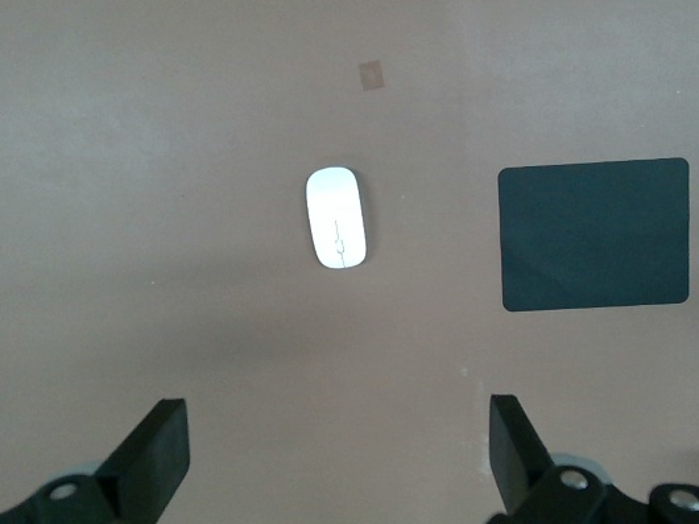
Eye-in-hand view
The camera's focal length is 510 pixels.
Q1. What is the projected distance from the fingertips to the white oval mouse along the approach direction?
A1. 399 mm

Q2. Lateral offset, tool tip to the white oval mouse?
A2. left: 32 mm

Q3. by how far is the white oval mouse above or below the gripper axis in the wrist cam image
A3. up: 26 mm

